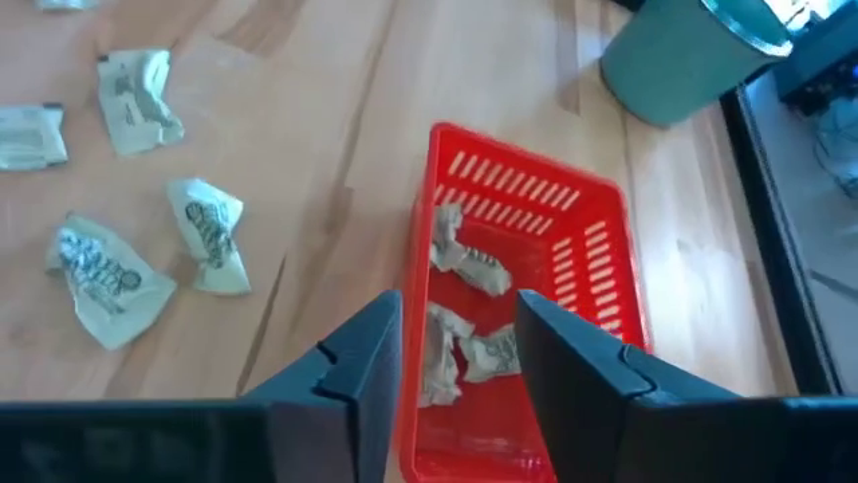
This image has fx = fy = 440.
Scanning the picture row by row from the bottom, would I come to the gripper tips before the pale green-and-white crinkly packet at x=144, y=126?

Yes.

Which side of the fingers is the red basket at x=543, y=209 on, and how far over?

Should be 5.5 centimetres to the right.

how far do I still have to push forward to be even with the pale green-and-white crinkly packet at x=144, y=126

Still 11.2 centimetres.

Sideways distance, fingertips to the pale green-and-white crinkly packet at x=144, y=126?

14.3 centimetres to the left, roughly.

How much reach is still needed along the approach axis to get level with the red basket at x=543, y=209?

14.1 centimetres more.

